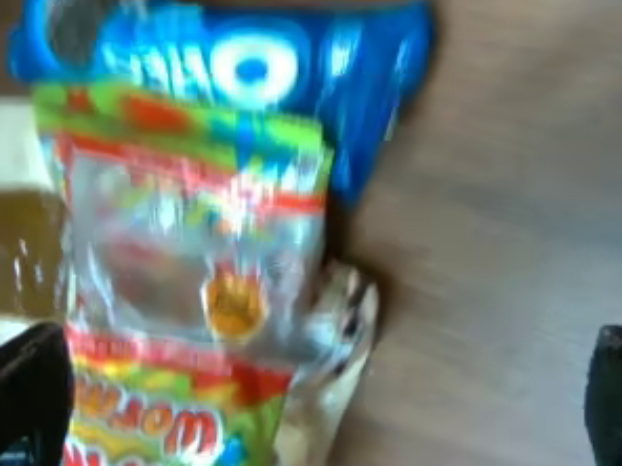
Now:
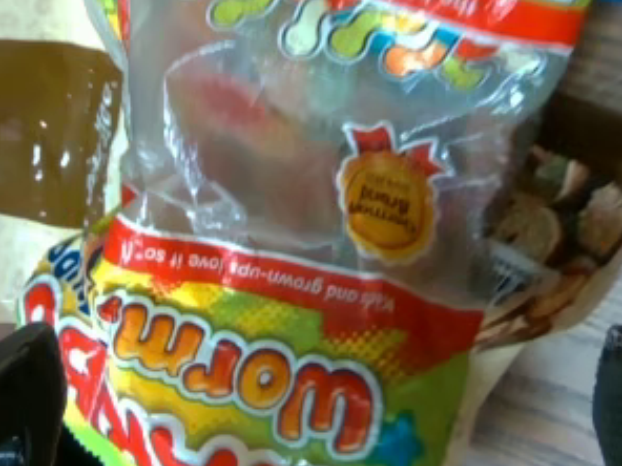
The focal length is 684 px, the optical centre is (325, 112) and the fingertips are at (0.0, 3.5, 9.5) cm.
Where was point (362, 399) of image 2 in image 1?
[211, 428]
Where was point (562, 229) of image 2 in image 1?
[349, 315]
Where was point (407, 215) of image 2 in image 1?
[246, 312]
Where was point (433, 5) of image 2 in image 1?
[238, 195]
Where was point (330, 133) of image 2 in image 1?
[197, 265]
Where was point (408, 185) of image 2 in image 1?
[247, 294]
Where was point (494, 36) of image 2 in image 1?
[274, 212]
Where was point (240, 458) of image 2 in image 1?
out of view
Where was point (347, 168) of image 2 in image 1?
[208, 286]
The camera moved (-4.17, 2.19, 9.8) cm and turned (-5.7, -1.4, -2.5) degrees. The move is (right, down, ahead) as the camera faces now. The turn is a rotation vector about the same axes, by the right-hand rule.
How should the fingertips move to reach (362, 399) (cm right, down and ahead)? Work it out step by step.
In image 1: (211, 428)
Lens distortion: small
Without the rotation = (211, 428) rotated by (5.7, 1.4, 2.5) degrees = (221, 343)
Shift in x = 221 - 362 = -141 px
Pixels from centre = 221 - 325 = -104 px
Depth = (focal length × move right - pixels from centre × move ahead) / shift = (684 × (-4.17) - (-104) × 9.8) / (-141) = (-2852.28 - (-1019.2)) / (-141) = -1833.08 / (-141) = 13.0 cm
Right of the camera = (x - centre x) × depth / focal length = (362 - 325) × 13.0 / 684 = 0.7 cm
Down from the camera = (y - centre y) × depth / focal length = (399 - 112) × 13.0 / 684 = 5.5 cm
From the fingertips = (right, down, depth) - fingertips = (0.7, 5.5, 13.0) - (0.0, 3.5, 9.5) = (0.7, 2.0, 3.5) cm
Between the fingers? no
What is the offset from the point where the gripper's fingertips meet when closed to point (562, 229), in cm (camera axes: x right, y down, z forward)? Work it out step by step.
In image 1: (349, 315)
Lens distortion: small
Without the rotation = (349, 315) rotated by (5.7, 1.4, 2.5) degrees = (358, 244)
Shift in x = 358 - 562 = -204 px
Pixels from centre = 358 - 325 = 33 px
Depth = (focal length × move right - pixels from centre × move ahead) / shift = (684 × (-4.17) - 33 × 9.8) / (-204) = (-2852.28 - 323.4) / (-204) = -3175.68 / (-204) = 15.6 cm
Right of the camera = (x - centre x) × depth / focal length = (562 - 325) × 15.6 / 684 = 5.4 cm
Down from the camera = (y - centre y) × depth / focal length = (229 - 112) × 15.6 / 684 = 2.7 cm
From the fingertips = (right, down, depth) - fingertips = (5.4, 2.7, 15.6) - (0.0, 3.5, 9.5) = (5.4, -0.8, 6.1) cm
Between the fingers? no
